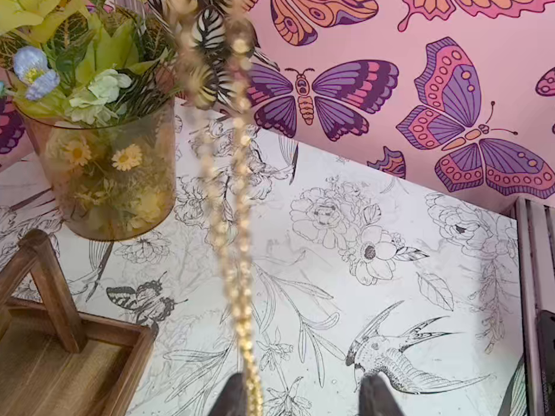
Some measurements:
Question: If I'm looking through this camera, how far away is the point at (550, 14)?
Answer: 46.3 cm

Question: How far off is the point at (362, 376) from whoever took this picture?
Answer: 42.9 cm

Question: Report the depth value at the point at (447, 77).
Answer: 56.4 cm

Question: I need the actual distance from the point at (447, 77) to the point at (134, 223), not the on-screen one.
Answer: 47.3 cm

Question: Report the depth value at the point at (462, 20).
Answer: 51.1 cm

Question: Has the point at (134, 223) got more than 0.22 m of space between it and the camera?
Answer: yes

